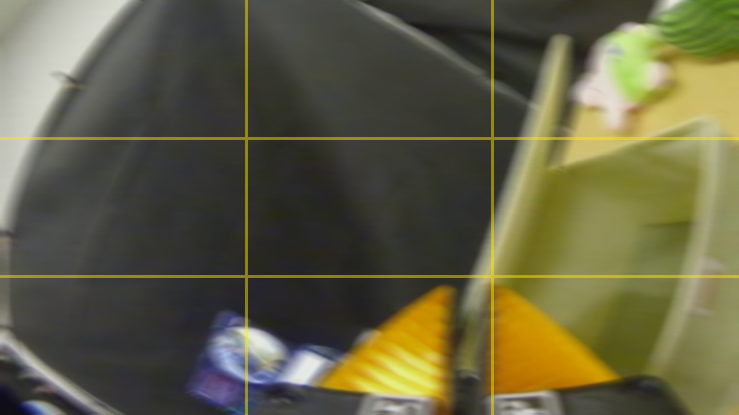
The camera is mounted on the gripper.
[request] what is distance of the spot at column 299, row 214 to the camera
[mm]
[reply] 1009 mm
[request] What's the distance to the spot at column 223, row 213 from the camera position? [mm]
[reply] 993 mm
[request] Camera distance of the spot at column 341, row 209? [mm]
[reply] 1010 mm
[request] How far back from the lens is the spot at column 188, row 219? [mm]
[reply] 987 mm
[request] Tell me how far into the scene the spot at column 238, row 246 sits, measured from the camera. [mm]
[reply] 1007 mm
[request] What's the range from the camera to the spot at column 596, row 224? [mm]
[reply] 370 mm
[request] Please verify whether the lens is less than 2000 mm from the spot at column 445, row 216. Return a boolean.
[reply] true
